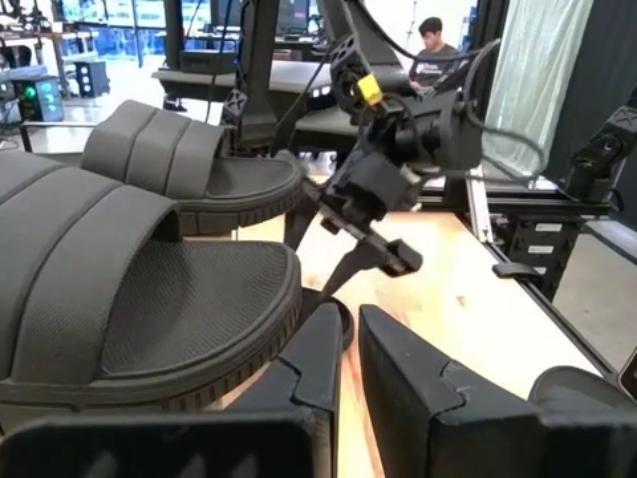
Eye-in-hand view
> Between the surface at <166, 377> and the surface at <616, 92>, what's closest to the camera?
The surface at <166, 377> is closer to the camera.
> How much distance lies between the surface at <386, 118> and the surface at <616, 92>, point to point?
Straight line: 141.5in.
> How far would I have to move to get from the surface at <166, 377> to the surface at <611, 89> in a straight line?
Roughly 155.6in in a straight line.
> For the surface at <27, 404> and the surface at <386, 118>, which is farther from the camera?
The surface at <386, 118> is farther.
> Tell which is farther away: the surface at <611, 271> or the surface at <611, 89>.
I'd go with the surface at <611, 89>.
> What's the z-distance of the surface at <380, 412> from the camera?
Its depth is about 3.3in.
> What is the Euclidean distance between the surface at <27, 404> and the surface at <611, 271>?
roughly 129.7in
